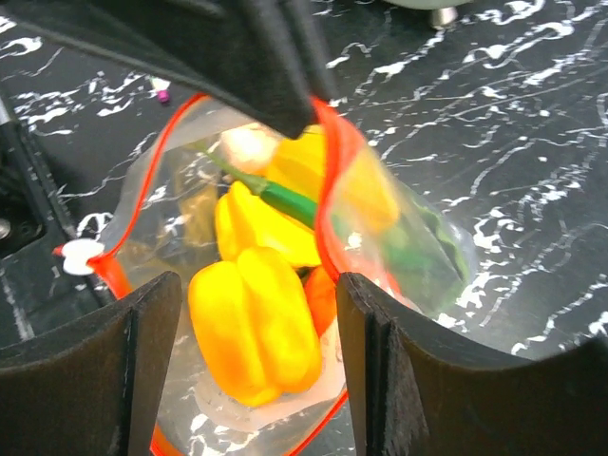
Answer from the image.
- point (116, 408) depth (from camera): 3.2 inches
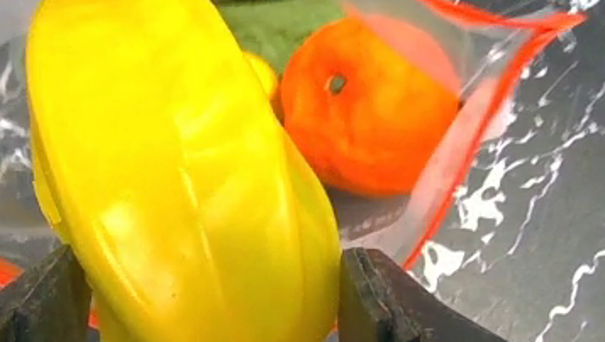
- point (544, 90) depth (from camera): 15.3 inches
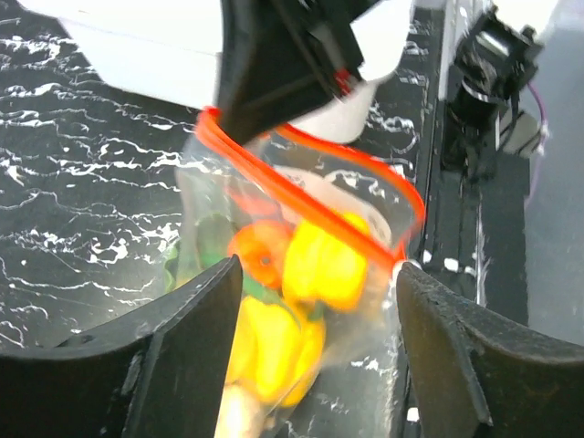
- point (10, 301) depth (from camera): 16.7 inches
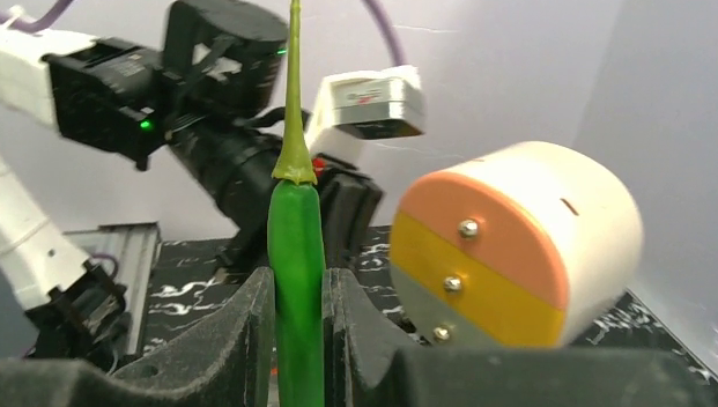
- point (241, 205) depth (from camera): 11.9 inches
